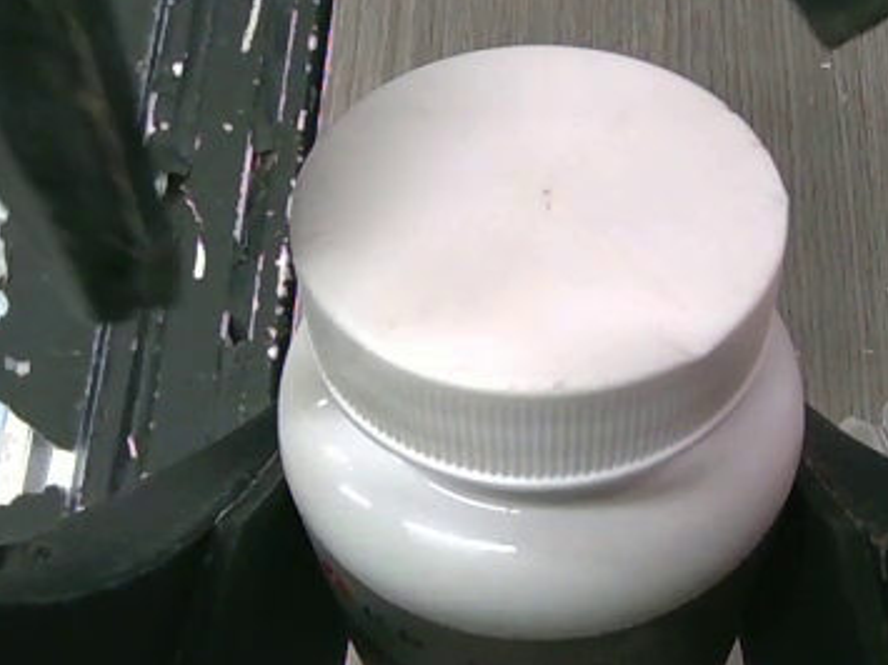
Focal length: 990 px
Question: Would a 0.016 metres slot accommodate the cap at [536, 231] widthwise?
Answer: no

Question: what's the real distance the cap at [536, 231] to the white pill bottle at [541, 411]
Measure in m.
Answer: approximately 0.015 metres

